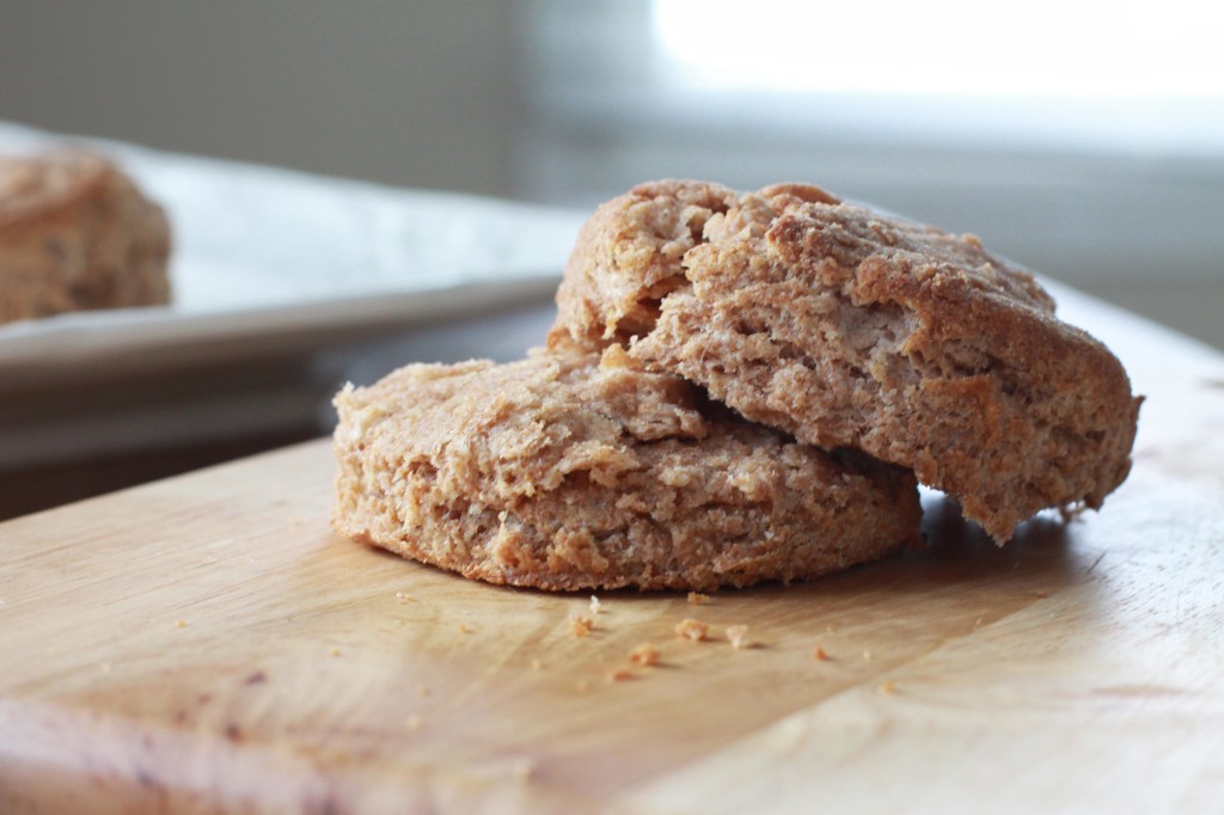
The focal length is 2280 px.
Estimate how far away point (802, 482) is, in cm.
26.5
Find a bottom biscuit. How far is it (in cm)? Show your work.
Location: (603, 480)
Endpoints: (338, 447), (916, 520)
Size in pixels = √((916 - 338)² + (520 - 447)²) = 583 px
True size ≈ 6.8 cm
Depth = focal length × true size / size in pixels = 2280 × 6.8 / 583 = 26.6 cm
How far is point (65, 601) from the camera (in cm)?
25.9
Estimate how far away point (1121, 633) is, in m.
0.249
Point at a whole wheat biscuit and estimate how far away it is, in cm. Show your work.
Location: (858, 338)
Endpoints: (579, 236), (1132, 441)
Size in pixels = √((1132 - 579)² + (441 - 236)²) = 590 px
True size ≈ 6.8 cm
Depth = focal length × true size / size in pixels = 2280 × 6.8 / 590 = 26.3 cm
